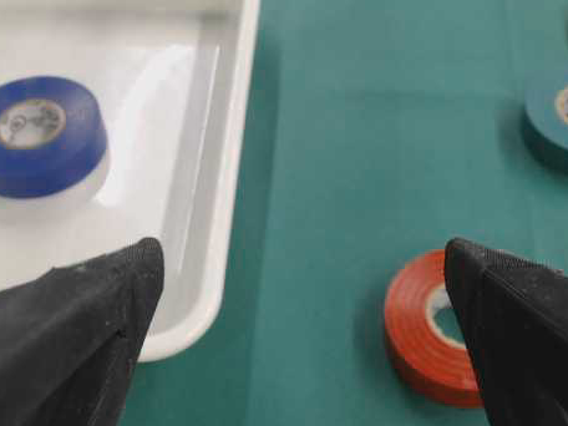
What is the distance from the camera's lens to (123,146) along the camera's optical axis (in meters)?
0.44

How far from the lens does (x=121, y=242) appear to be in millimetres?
403

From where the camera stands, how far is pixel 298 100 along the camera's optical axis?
46.7 cm

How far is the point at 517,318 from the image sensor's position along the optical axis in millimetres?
124

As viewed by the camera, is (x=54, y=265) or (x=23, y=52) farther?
(x=23, y=52)

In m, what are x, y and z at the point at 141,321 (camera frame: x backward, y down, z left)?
(-0.151, 0.021, 0.027)

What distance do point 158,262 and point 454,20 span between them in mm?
398

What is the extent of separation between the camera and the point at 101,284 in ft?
0.42

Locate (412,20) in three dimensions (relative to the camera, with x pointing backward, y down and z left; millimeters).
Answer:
(-511, -124, -83)

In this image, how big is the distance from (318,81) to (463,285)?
0.34 metres

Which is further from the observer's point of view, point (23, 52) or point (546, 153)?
point (23, 52)

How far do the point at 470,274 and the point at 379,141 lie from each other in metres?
0.30

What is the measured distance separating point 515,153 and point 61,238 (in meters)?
0.25

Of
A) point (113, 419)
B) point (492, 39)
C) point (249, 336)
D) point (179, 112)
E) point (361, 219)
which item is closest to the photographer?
point (113, 419)

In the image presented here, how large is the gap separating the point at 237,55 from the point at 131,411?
7.74 inches

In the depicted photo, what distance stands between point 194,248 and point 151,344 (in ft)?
0.25

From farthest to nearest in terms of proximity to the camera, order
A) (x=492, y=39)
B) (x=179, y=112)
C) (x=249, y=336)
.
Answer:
(x=492, y=39) > (x=179, y=112) > (x=249, y=336)

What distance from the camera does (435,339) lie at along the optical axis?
1.138ft

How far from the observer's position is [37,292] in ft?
0.40

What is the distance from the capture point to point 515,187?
422 mm

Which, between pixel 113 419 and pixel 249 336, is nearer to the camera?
pixel 113 419

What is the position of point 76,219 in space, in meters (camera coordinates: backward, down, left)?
(-0.411, 0.004, 0.107)

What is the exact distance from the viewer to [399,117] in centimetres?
45.6
